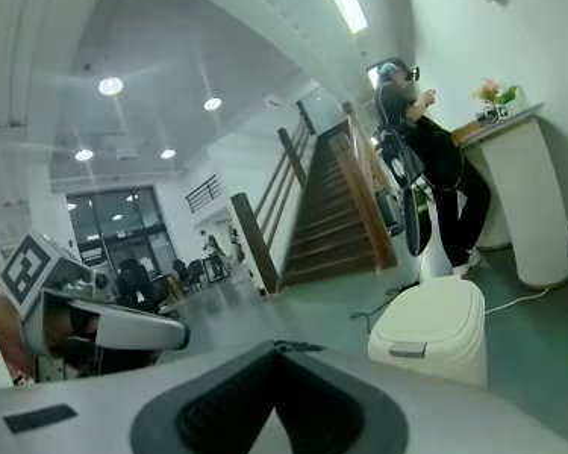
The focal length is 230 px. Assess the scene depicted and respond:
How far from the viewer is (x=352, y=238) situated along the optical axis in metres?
2.64

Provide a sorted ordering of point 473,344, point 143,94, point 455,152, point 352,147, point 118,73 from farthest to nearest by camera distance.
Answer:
point 143,94, point 118,73, point 352,147, point 455,152, point 473,344

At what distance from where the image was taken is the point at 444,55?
159.0 centimetres

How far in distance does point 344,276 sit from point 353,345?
127.7cm

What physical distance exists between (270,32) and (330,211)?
241.1cm

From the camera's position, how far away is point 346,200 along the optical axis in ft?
10.80

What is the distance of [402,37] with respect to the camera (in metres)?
2.44

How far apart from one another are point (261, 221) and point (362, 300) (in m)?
1.88

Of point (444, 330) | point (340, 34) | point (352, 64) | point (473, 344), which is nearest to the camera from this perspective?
point (473, 344)

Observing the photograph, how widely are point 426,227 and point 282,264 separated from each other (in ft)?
6.89

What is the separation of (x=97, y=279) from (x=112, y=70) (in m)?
5.57

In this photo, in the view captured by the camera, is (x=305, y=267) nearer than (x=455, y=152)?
No

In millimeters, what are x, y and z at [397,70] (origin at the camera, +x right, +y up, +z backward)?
(747, 1016, -1238)

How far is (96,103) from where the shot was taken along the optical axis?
369.6cm

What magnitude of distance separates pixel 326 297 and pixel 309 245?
1183 mm

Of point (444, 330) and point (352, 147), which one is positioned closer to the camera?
point (444, 330)

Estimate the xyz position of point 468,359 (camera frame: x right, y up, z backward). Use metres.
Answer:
(0.310, -0.219, -0.292)

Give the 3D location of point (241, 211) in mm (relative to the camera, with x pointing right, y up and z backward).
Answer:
(-526, 198, -2786)

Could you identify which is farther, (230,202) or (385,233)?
(230,202)

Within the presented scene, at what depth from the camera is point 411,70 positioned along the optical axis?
125.5 cm

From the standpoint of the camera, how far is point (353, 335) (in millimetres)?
1216

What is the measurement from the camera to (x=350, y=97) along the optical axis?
376.4 cm

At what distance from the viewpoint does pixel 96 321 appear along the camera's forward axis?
0.14 m
